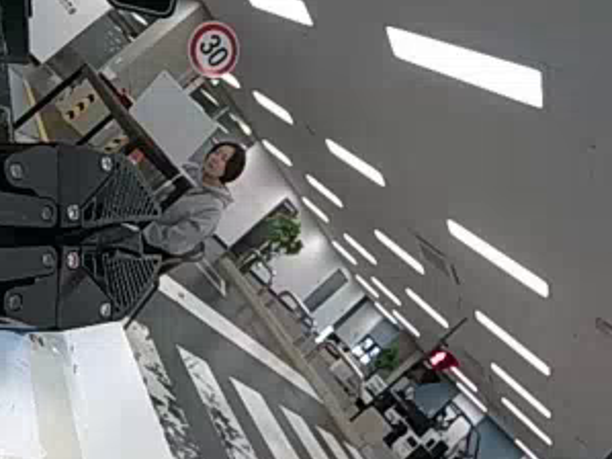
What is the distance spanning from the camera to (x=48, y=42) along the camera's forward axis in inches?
242.07

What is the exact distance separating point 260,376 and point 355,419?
2678mm

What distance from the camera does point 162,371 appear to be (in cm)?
274.9

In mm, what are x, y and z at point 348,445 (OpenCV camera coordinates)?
(580, 2920, 5961)

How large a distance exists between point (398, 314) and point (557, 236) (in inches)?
190.22

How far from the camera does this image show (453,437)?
8240 millimetres

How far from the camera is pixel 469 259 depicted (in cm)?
519.5

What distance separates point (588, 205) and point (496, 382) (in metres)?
5.898

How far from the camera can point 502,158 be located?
3.285 meters

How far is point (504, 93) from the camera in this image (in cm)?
271.9

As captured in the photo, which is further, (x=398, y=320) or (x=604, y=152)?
(x=398, y=320)

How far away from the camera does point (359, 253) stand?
26.374ft

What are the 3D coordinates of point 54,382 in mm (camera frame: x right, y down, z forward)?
(-279, 169, 483)

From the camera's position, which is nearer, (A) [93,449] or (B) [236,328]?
(A) [93,449]

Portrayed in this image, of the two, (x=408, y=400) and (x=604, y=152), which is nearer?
(x=604, y=152)

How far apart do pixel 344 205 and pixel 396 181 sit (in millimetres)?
2633

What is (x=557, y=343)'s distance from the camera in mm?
4831

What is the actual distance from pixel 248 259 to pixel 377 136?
384.5 cm

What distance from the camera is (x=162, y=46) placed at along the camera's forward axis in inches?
246.98

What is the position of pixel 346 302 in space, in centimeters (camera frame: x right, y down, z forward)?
(72.6, 129.6, 792.2)

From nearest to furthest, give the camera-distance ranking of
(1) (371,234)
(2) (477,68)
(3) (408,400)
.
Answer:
(2) (477,68) → (1) (371,234) → (3) (408,400)

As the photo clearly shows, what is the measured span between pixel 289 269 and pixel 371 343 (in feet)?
6.399

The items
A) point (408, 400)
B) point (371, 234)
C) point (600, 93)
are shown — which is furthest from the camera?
point (408, 400)
